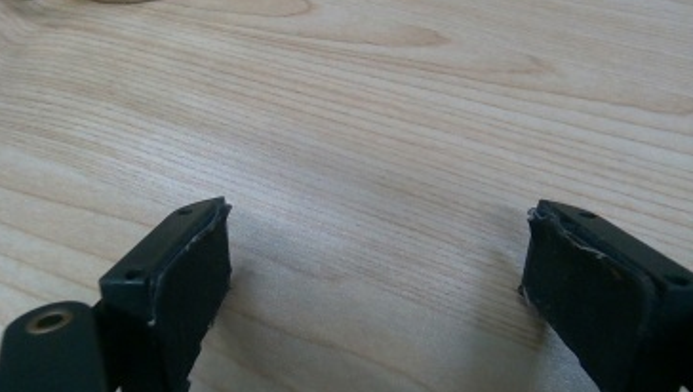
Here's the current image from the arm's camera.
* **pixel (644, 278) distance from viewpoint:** 6.0 cm
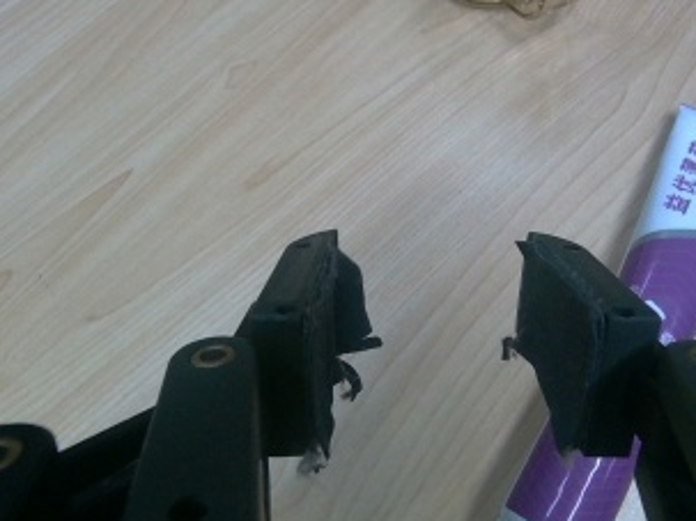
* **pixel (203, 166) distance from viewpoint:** 24.5 cm
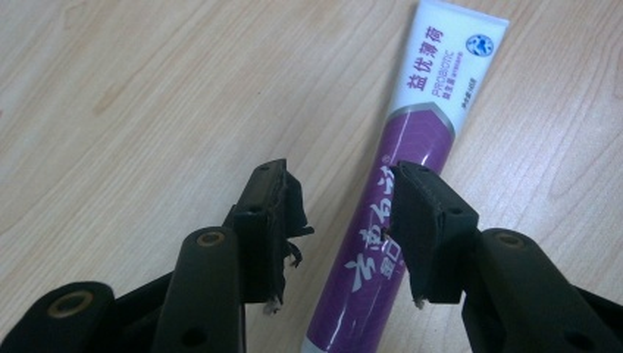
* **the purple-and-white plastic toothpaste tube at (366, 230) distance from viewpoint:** 13.0 cm
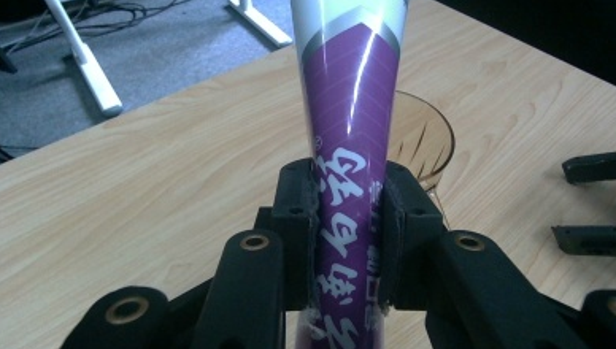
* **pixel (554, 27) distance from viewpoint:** 101.6 cm
